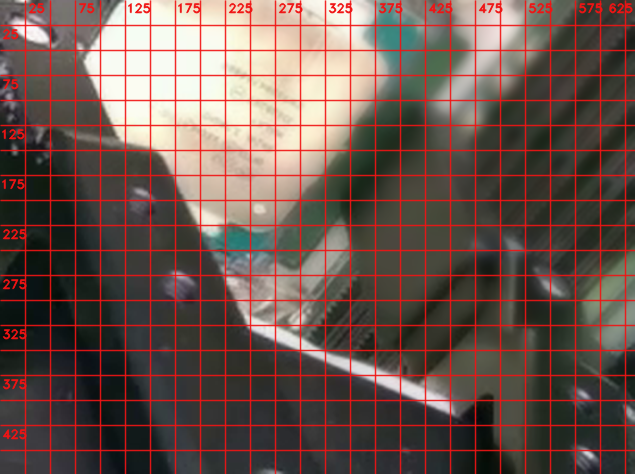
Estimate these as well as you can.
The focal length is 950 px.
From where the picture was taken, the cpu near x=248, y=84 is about 15.1 centimetres away.
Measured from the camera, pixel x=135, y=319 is 7.4 centimetres away.
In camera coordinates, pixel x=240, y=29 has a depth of 14.6 centimetres.
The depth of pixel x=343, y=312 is 18.8 centimetres.
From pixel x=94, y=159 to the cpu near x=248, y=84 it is 6.5 centimetres.
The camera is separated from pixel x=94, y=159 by 8.9 centimetres.
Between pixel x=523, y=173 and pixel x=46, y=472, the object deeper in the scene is pixel x=523, y=173.
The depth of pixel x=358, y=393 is 9.3 centimetres.
